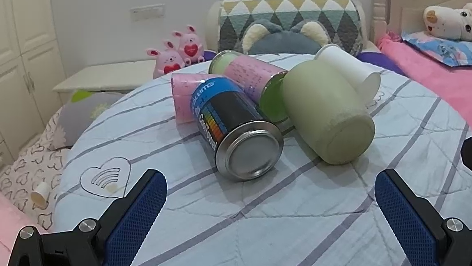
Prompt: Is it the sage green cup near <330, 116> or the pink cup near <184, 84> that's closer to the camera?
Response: The sage green cup.

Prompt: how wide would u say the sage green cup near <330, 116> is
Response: 7.2 centimeters.

